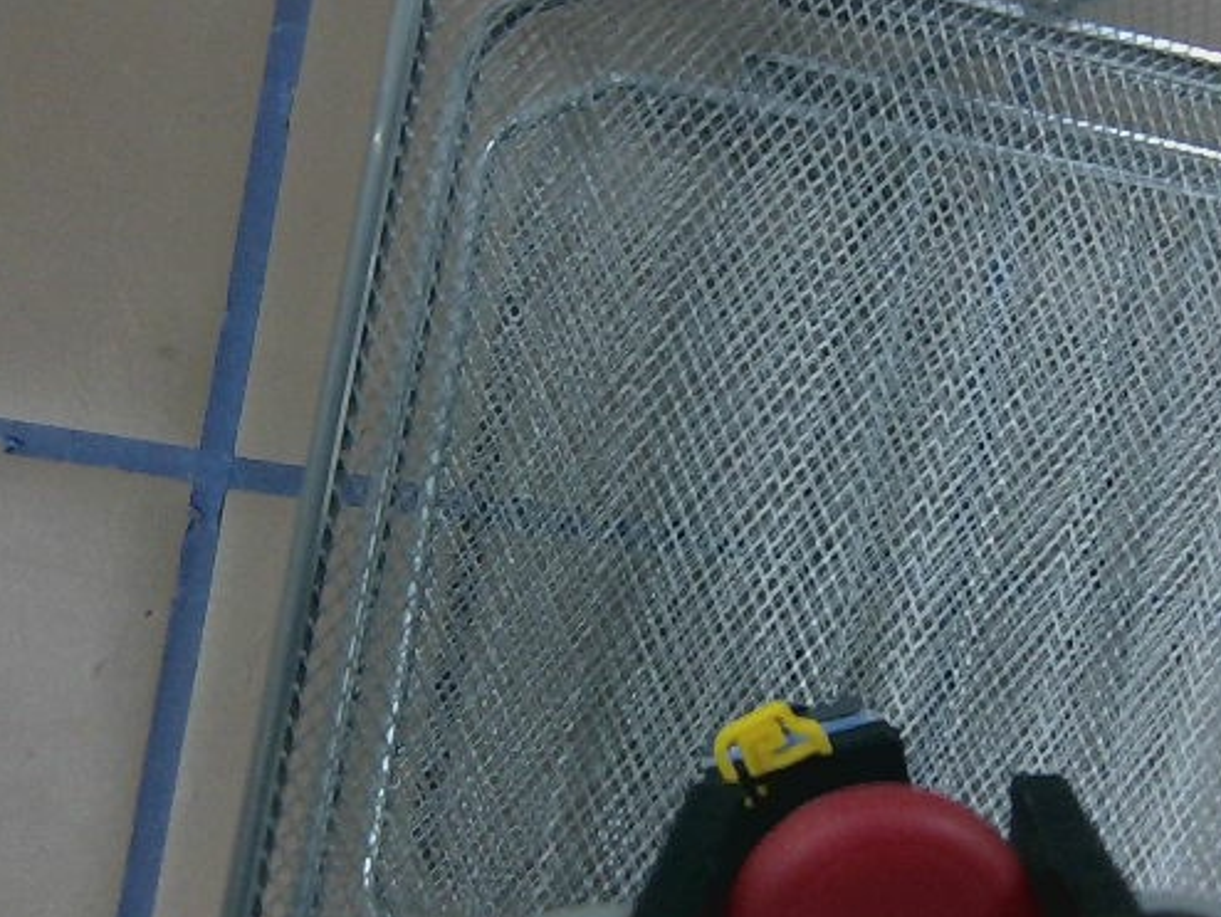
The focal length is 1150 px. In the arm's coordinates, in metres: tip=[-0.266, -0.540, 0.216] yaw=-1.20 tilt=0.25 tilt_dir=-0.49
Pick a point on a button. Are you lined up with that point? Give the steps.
Button: pixel (883, 915)
Where the gripper would land: (872, 846)
Offset right in the picture: about -0.006 m
Offset up in the picture: about 0.001 m
Picture right, in the arm's axes = (cos(yaw), sin(yaw)) = (cos(-1.20), sin(-1.20)) = (0.362, -0.932)
Picture up, in the arm's axes = (-sin(yaw), cos(yaw)) = (0.932, 0.362)
Move = offset right * picture right + offset up * picture up = -0.006 * (0.362, -0.932) + 0.001 * (0.932, 0.362) = (-0.001, 0.006) m
New position = tip + move = (-0.266, -0.540) + (-0.001, 0.006) = (-0.267, -0.534) m
Length of the move = sqrt((-0.001)^2 + 0.006^2) = 0.006 m
Lined up (within 0.02 m)? 0.006 < 0.02, so yes
